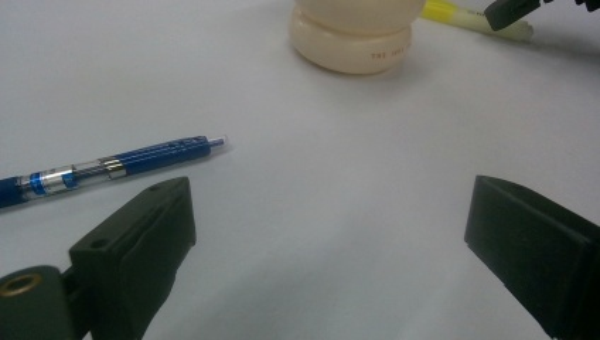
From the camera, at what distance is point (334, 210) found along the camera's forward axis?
159mm

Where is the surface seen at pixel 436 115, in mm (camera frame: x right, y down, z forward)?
(98, -39, 221)

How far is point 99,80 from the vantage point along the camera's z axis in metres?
0.212

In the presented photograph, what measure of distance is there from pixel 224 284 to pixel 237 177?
0.058 metres

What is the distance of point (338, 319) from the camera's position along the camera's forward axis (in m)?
0.124

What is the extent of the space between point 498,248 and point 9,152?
8.93 inches

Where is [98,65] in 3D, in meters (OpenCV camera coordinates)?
(-0.147, -0.076, 0.222)

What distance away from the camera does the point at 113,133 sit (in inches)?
7.06

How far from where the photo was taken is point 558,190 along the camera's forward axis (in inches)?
7.18

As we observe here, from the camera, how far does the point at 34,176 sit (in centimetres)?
14.1

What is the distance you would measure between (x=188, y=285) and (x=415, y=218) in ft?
0.372

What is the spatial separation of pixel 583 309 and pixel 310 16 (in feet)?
0.710

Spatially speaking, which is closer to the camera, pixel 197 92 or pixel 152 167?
pixel 152 167

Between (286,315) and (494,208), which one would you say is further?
(286,315)

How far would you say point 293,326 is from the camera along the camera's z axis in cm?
12.1

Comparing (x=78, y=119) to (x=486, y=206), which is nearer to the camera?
(x=486, y=206)

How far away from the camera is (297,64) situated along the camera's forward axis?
24.9 centimetres

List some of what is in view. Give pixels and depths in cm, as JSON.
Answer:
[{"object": "pen", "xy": [106, 170], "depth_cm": 15.2}, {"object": "cup", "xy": [354, 36], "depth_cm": 21.8}]
